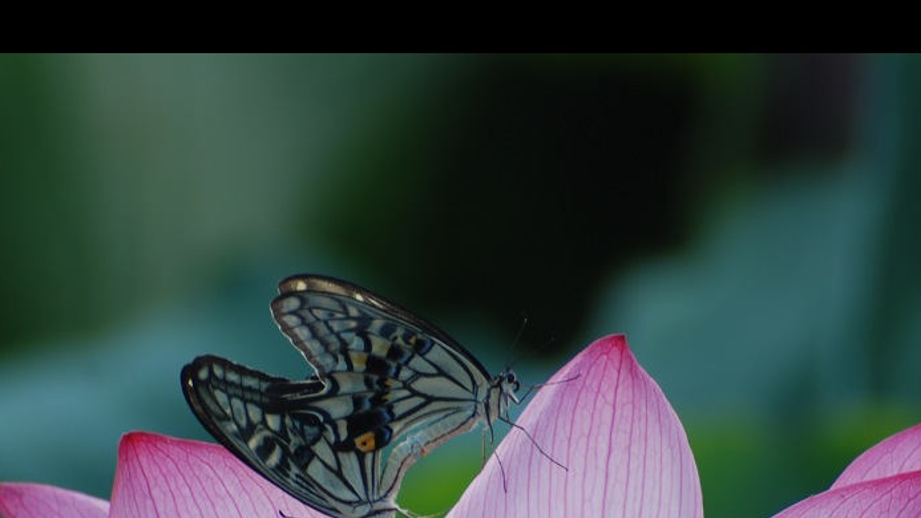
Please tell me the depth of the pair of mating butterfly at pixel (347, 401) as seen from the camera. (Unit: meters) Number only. 0.424
